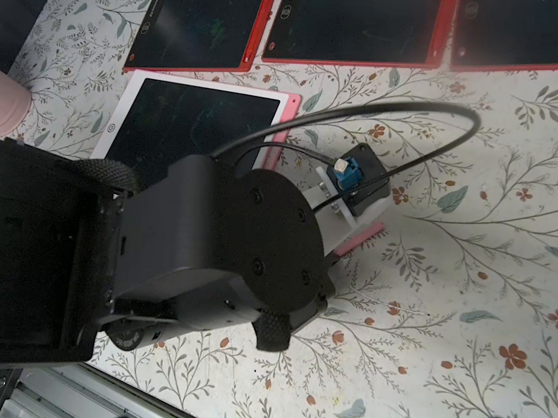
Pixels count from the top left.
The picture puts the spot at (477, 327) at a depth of 26.9cm.
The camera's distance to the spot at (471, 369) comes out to 26.0cm.
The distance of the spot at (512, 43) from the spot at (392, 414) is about 35.3cm.
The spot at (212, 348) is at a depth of 35.4cm.
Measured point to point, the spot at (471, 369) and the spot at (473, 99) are 24.3cm apart.
